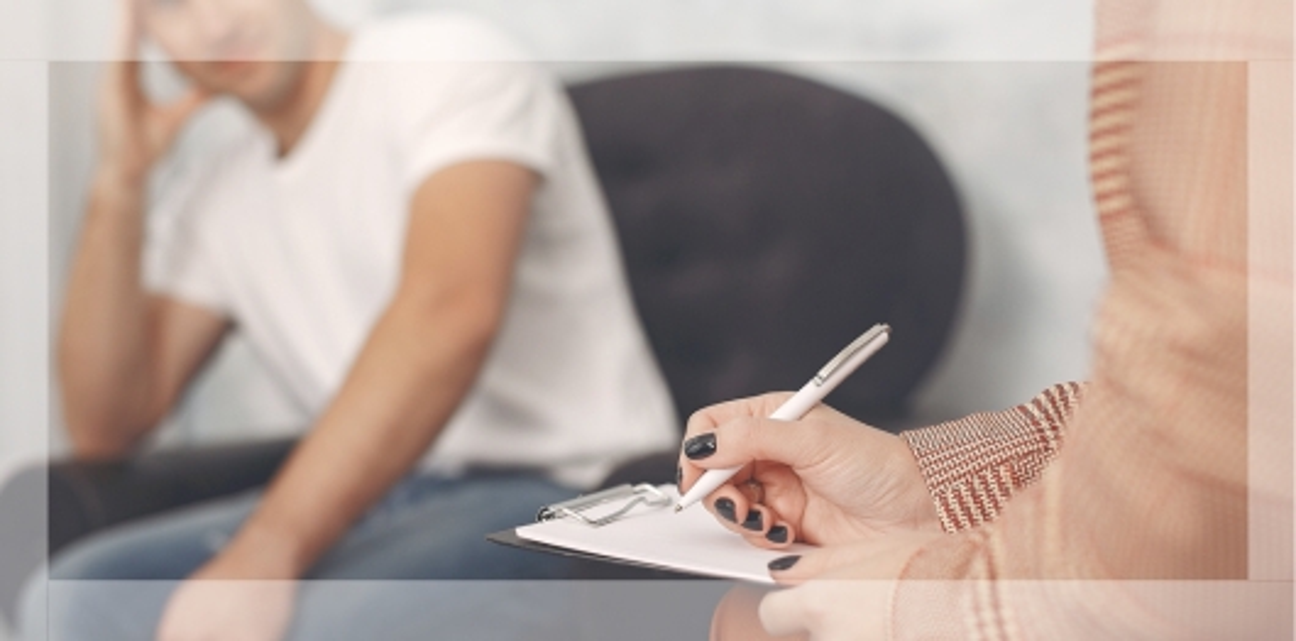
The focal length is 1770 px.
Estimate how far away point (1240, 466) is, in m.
0.736
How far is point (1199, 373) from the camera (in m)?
0.732
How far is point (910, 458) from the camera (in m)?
0.904
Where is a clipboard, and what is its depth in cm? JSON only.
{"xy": [644, 534], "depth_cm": 87.6}
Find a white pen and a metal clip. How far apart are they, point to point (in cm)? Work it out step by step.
White pen: at (800, 402), depth ~ 90.8 cm
Metal clip: at (605, 497), depth ~ 92.6 cm
Difference in the image plane ~ 11.3 cm
Depth difference = 92.6 - 90.8 = 1.8 cm
Distance = sqrt(difference in the image plane**2 + depth difference**2) = sqrt(11.3**2 + 1.8**2) = 11.4 cm
